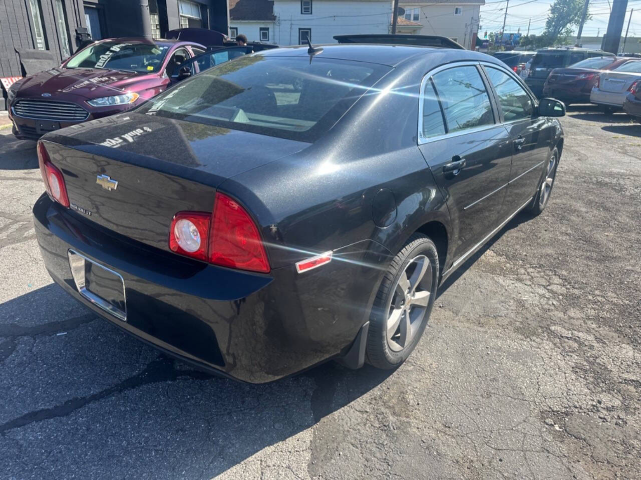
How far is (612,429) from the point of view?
2.41 m

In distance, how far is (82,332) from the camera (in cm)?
291

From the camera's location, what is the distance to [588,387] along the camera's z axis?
2703 millimetres

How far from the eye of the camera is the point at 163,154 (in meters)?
2.09

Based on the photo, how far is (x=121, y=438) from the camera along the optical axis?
219 cm

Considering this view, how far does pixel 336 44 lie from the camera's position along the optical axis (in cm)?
338

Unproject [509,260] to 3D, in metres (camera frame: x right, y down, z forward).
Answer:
(1.65, 0.18, 4.28)

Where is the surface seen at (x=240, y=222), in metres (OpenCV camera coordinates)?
(-0.30, -0.07, 1.83)

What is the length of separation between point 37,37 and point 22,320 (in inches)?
430

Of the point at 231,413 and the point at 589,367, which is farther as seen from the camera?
the point at 589,367

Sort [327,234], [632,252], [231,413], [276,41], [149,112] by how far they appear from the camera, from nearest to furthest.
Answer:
[327,234], [231,413], [149,112], [632,252], [276,41]

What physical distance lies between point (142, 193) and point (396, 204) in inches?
45.0

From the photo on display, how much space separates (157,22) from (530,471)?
62.5 ft

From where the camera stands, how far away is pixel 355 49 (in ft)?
10.2

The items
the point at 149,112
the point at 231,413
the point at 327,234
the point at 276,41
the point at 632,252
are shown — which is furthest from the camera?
the point at 276,41

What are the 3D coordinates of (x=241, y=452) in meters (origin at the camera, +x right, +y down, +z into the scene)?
(-0.35, 0.94, 2.17)

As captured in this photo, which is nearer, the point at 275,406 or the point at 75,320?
the point at 275,406

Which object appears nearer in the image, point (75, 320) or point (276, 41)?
point (75, 320)

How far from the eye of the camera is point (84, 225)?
2400 mm

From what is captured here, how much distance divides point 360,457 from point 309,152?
1.36 meters

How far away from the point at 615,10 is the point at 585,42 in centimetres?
5471

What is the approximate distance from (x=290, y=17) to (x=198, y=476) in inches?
1746

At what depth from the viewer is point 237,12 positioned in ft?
137
